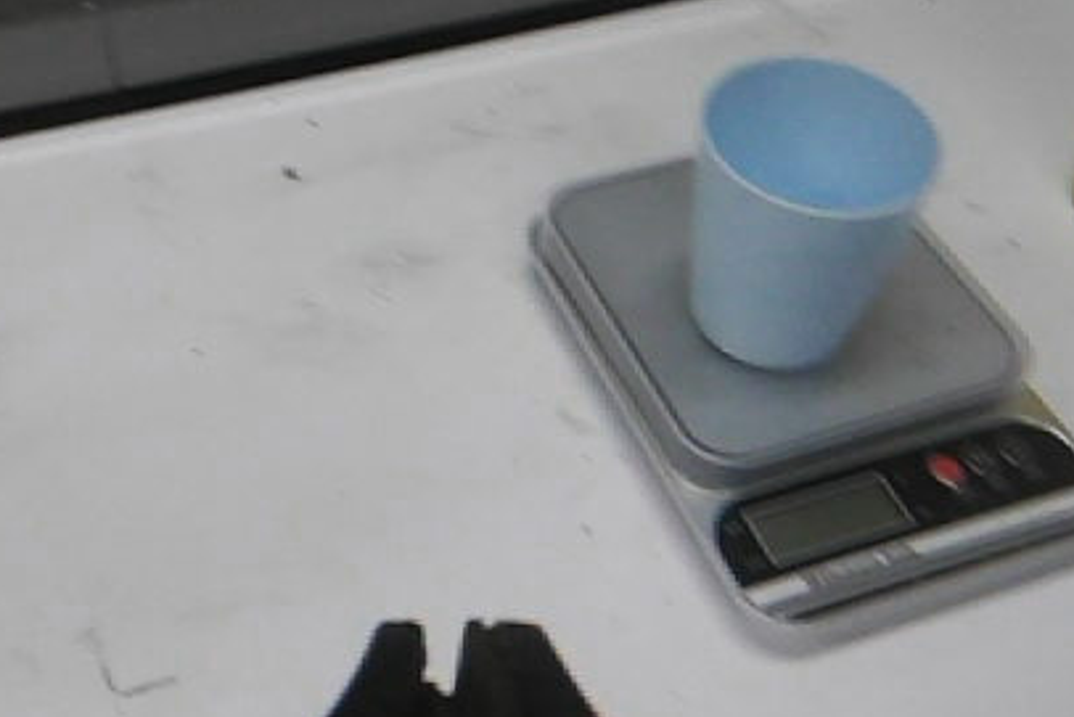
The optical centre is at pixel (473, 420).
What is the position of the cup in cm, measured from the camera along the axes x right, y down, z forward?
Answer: (11.9, -8.7, 45.0)
